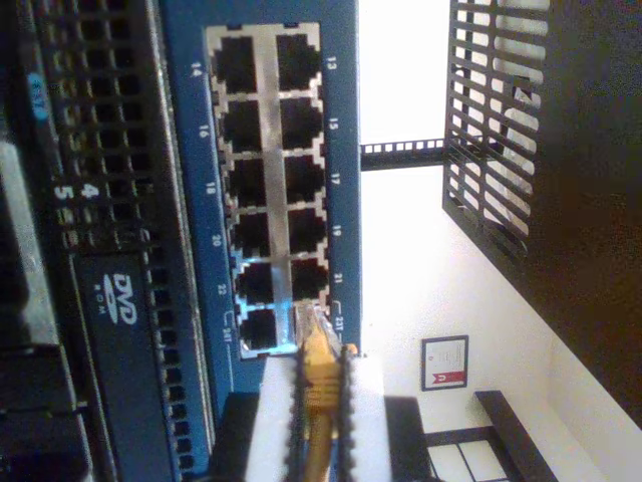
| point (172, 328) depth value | 15.4 cm. |
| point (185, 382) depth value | 16.0 cm. |
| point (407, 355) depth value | 364.9 cm. |
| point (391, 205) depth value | 299.5 cm. |
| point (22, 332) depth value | 14.5 cm. |
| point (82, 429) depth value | 16.0 cm. |
